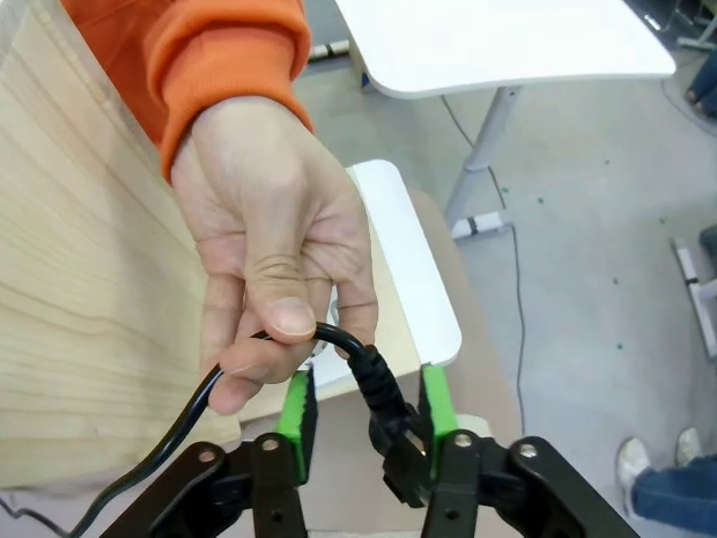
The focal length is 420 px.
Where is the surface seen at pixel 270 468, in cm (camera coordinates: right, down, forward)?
(-2.1, 4.8, 9.1)

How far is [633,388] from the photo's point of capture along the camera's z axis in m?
1.22

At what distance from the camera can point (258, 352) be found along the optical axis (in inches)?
5.90

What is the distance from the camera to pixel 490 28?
558 millimetres

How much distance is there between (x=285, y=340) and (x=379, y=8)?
603 millimetres

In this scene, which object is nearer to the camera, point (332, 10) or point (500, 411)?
point (500, 411)

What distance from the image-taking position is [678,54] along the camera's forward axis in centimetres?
187.1

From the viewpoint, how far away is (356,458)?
357 mm

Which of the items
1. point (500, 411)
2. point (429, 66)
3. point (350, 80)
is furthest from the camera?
point (350, 80)

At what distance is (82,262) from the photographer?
5.97 inches

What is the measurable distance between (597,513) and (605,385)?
4.730 ft

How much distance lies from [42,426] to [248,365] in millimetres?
78

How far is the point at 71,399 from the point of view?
120mm

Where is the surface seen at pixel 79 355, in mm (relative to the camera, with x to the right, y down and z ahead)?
(-107, 33, 133)

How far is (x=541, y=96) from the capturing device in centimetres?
162.9

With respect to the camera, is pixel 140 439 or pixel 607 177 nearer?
pixel 140 439

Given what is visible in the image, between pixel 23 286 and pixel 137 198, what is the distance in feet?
0.42

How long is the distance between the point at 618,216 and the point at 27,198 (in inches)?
69.30

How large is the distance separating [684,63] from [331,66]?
88.21 inches

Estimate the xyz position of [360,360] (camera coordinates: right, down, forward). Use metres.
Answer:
(0.001, 0.034, 0.156)

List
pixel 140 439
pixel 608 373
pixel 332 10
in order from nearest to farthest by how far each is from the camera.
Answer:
pixel 140 439 → pixel 608 373 → pixel 332 10

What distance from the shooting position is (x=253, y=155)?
0.15 m

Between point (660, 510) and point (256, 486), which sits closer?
point (256, 486)
